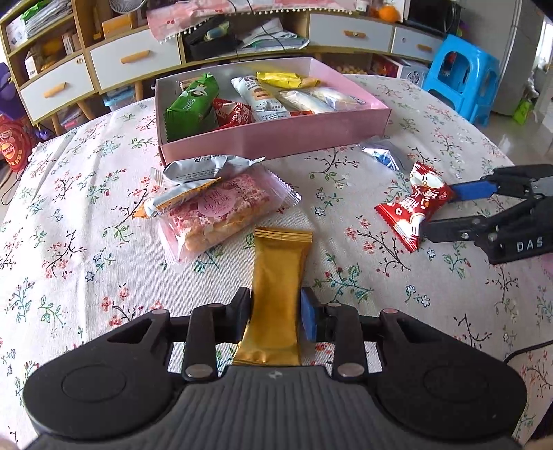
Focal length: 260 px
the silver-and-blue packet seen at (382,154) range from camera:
9.6 in.
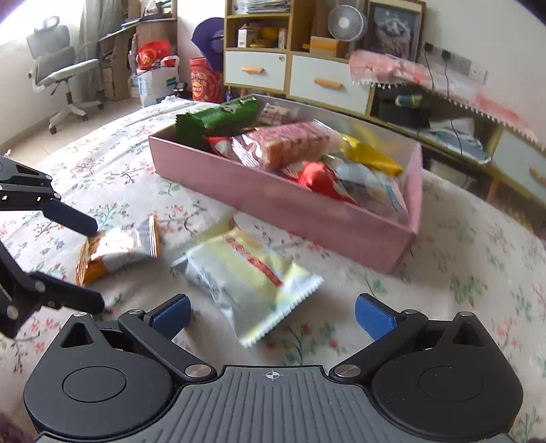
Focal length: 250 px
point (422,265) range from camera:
7.2 in.
